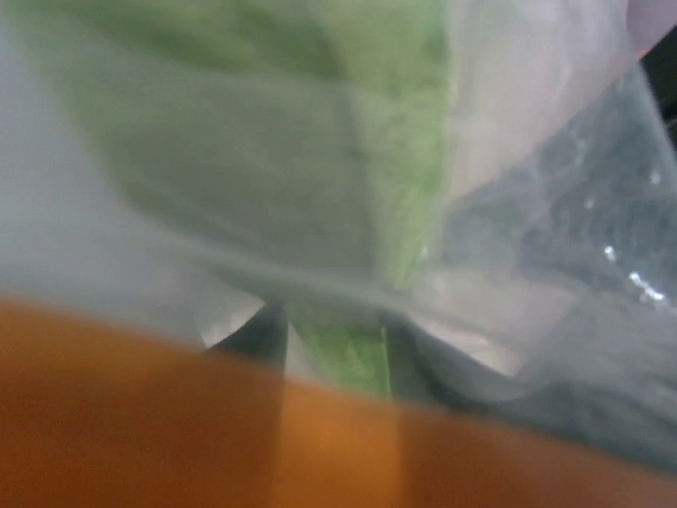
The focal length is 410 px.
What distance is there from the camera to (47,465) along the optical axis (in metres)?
0.030

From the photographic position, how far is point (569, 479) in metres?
0.033

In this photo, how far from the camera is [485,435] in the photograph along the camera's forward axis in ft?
0.161

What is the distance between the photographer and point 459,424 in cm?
4.8

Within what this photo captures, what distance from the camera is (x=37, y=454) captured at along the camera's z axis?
0.030 m

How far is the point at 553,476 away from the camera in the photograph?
35 mm

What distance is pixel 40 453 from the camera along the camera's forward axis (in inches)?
1.19

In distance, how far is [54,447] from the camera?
3.1cm

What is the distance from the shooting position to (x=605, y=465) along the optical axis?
0.031 m
